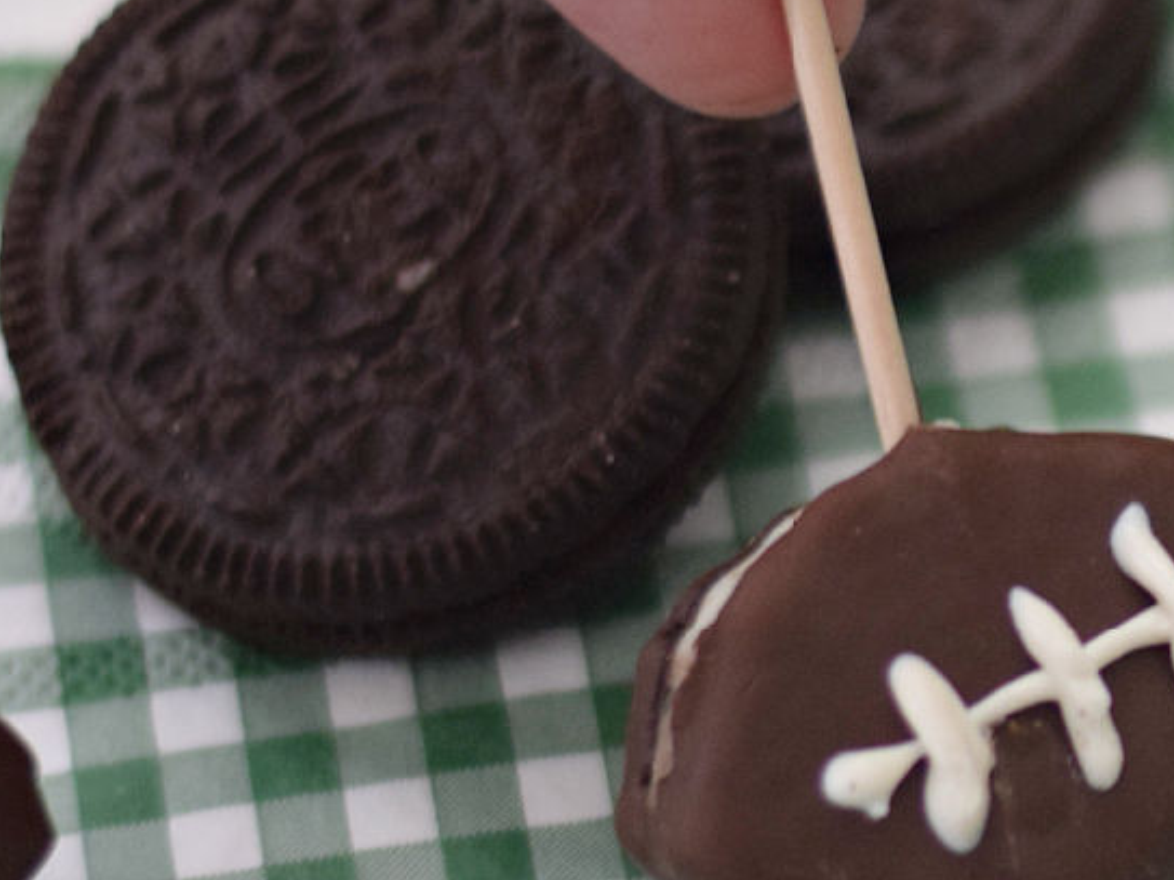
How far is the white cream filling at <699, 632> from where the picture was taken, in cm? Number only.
23.5
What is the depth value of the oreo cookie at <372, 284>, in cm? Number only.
25.1
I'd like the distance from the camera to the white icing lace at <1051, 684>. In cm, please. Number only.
23.1
